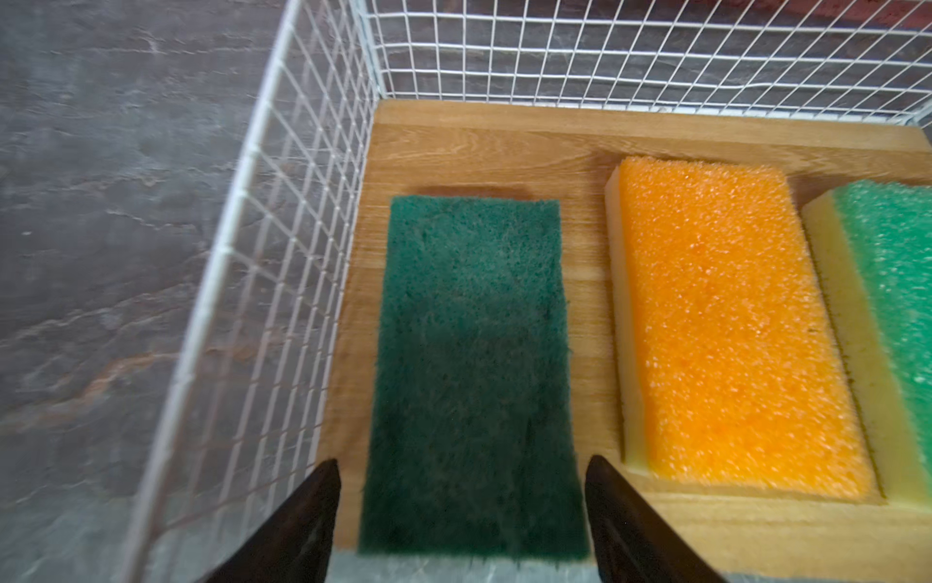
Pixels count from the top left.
Query: I'm curious how long the orange sponge at column 726, row 323 is. (in cm) Leave out the unit.
Result: 11.6
Query: Please estimate how far the dark green sponge at column 469, row 352 lies from the orange sponge at column 726, row 323. (in cm) Leave out the unit.
Result: 9.4
